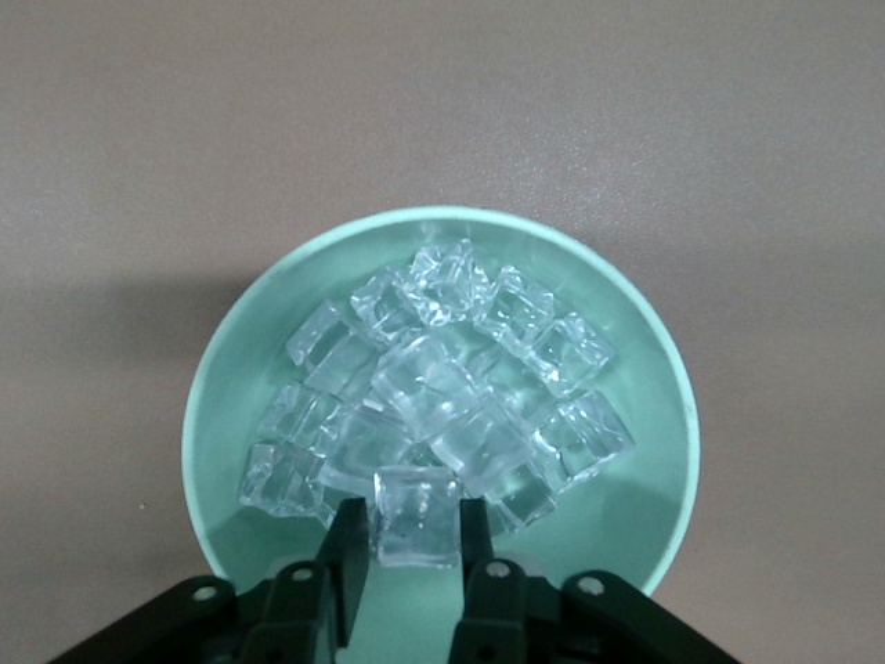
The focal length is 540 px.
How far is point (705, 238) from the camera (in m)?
0.180
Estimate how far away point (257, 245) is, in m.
0.179
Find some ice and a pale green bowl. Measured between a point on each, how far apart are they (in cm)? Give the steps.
Ice: pixel (416, 498), depth ≈ 15.6 cm
Pale green bowl: pixel (622, 524), depth ≈ 15.4 cm
Gap across the image ≈ 6.0 cm
Depth gap = 15.6 - 15.4 = 0.2 cm
Distance = sqrt(gap across the image^2 + depth gap^2) = sqrt(6.0^2 + 0.2^2) = 6.0 cm
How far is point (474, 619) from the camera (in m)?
0.095
